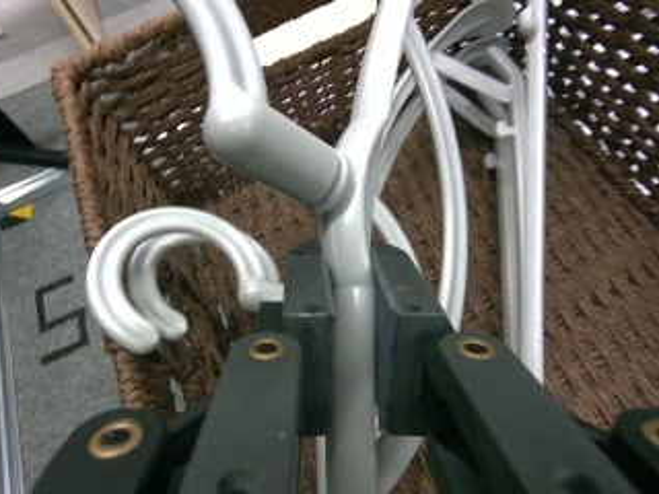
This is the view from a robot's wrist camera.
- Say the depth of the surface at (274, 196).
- 289 millimetres.
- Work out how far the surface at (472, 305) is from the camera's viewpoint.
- 246 millimetres.
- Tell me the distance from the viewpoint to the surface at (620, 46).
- 228 millimetres.
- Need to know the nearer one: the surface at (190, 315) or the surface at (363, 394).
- The surface at (363, 394).
